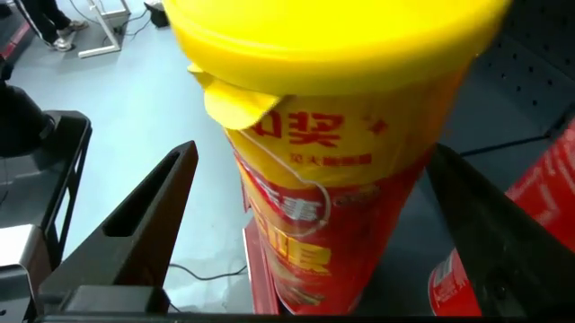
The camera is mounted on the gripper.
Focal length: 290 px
What's the distance to the can at 332,179 from the camera position in cm? Just the number.
7.1

Estimate the distance between the camera and the surface at 60,149. Measure in cm. Just the number.
44.2

Camera distance of the surface at 117,187 in cm? Just the number.
151.8

distance from the surface at 375,302 to the can at 332,179 in cm? Just the number.
17.7

How far from the surface at 464,190 is the surface at 45,175 in cm? Just the number.
51.0

How far into the scene is the surface at 81,17, counting from the camera in cm? Just the number.
263.5

What's the camera's distance to the surface at 375,302 in cm? Just the number.
21.0

dist the surface at 117,187 to the surface at 60,149 in cm? Just the number.
121.0

